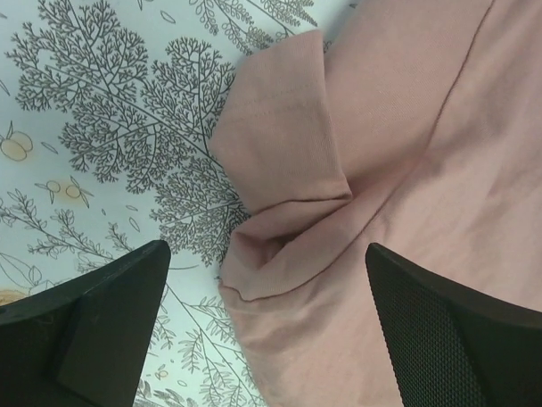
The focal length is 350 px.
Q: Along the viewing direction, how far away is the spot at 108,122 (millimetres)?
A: 157 mm.
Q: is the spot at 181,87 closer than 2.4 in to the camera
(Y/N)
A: N
